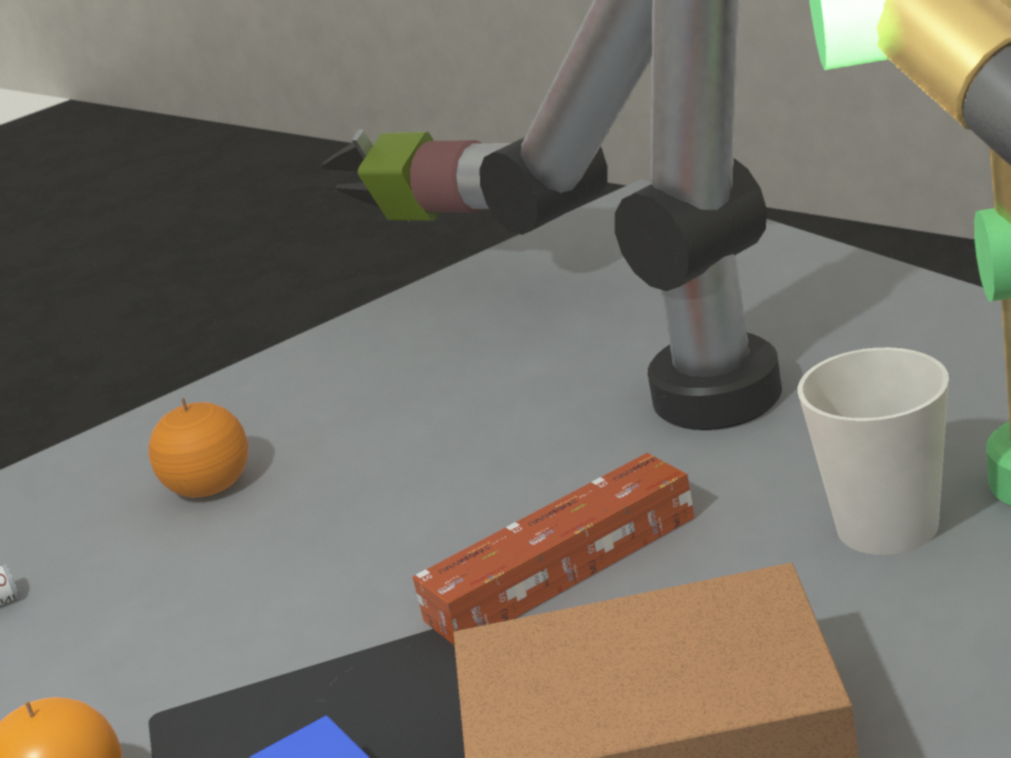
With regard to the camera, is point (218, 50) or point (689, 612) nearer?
point (689, 612)

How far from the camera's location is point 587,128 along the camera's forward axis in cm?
133.1

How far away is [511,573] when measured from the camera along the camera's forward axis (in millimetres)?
1096

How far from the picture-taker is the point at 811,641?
928 millimetres

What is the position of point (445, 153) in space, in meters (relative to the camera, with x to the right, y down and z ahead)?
(-0.051, -0.191, 1.497)

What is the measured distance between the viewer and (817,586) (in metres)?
1.079

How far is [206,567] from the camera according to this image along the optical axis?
4.049 feet

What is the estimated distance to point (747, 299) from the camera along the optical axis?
4.738 ft

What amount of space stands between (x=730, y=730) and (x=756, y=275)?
66.3 centimetres

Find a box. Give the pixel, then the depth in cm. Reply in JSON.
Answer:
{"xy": [555, 547], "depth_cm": 110.9}

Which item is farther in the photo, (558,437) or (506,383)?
(506,383)

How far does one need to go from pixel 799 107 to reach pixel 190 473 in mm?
2423

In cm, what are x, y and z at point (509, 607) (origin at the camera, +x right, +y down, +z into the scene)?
(0.3, 14.3, 110.3)

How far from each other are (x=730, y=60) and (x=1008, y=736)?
1.529 feet

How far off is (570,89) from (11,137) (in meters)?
4.155

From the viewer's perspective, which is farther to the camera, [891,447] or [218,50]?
[218,50]

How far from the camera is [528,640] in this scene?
38.44 inches

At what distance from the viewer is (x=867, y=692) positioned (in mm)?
983
